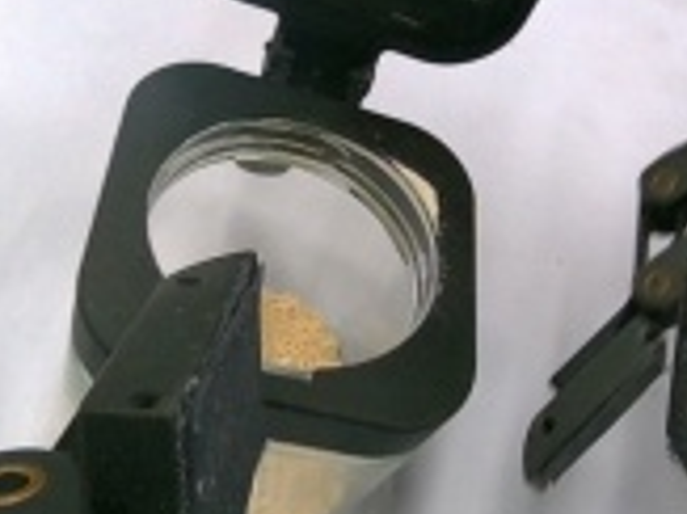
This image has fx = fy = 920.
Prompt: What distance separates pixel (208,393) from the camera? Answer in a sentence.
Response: Pixel (208,393) has a depth from the camera of 8.2 centimeters.

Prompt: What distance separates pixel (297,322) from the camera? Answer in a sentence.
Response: Pixel (297,322) has a depth from the camera of 26.1 centimeters.

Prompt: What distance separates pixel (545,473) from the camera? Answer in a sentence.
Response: Pixel (545,473) has a depth from the camera of 19.2 centimeters.

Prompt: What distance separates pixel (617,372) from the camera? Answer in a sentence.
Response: Pixel (617,372) has a depth from the camera of 18.7 centimeters.

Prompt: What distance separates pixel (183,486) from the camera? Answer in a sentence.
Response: Pixel (183,486) has a depth from the camera of 7.5 centimeters.

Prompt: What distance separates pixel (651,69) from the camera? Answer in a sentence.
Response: Pixel (651,69) has a depth from the camera of 38.0 centimeters.

